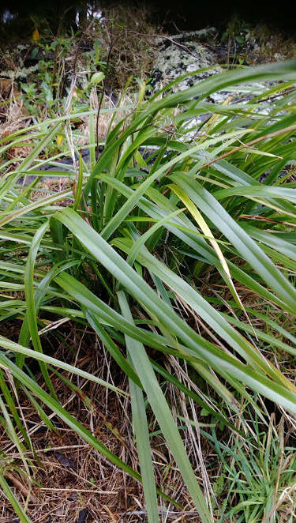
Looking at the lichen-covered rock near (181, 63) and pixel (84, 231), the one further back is the lichen-covered rock near (181, 63).
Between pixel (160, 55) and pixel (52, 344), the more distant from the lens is pixel (160, 55).
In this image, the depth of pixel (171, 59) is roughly 3.1 m.
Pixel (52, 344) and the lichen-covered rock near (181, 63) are 2.0 m apart.
